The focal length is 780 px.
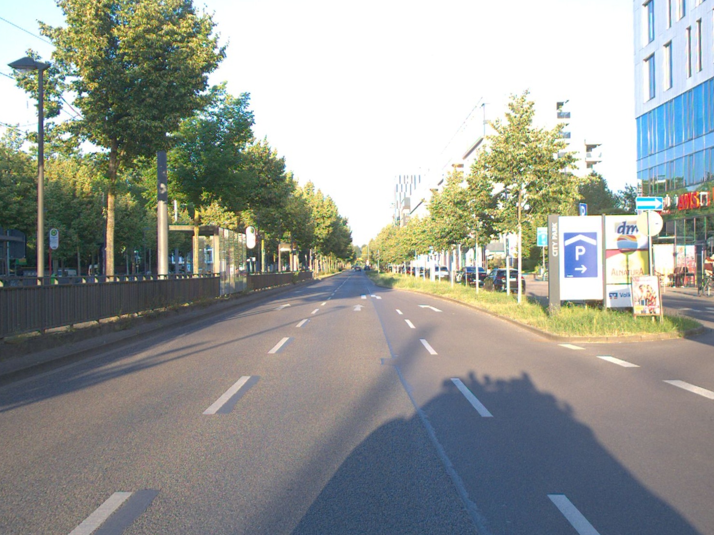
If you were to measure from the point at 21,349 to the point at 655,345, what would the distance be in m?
11.3

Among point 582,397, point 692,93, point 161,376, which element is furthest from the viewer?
point 692,93

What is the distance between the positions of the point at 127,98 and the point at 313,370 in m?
9.35

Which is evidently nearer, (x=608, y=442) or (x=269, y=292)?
(x=608, y=442)

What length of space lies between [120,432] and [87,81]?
41.1 ft

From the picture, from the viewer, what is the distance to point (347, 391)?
9.64 m

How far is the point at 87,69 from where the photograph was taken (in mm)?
17149

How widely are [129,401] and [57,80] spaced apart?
12264 millimetres

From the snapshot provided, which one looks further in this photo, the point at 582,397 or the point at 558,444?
the point at 582,397

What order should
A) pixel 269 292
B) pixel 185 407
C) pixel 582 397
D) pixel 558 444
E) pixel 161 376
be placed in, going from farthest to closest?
pixel 269 292 > pixel 161 376 > pixel 582 397 > pixel 185 407 > pixel 558 444

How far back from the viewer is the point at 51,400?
8787 mm

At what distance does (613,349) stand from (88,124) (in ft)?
39.3

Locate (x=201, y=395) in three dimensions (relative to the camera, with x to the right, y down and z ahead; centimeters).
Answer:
(-184, 144, 923)

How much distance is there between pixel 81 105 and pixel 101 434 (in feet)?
42.4

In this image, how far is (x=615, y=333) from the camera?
17.0 m

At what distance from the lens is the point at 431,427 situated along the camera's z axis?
775 centimetres

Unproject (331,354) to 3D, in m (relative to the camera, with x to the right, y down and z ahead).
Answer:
(-0.45, 1.46, 13.69)

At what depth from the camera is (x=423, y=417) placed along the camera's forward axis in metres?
8.09

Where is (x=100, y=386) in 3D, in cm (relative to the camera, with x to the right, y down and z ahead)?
(-322, 142, 978)

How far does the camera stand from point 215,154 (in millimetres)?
27126

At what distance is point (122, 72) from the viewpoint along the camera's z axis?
57.6ft

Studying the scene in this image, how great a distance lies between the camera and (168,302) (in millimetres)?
21716

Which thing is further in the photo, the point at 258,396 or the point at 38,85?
the point at 38,85
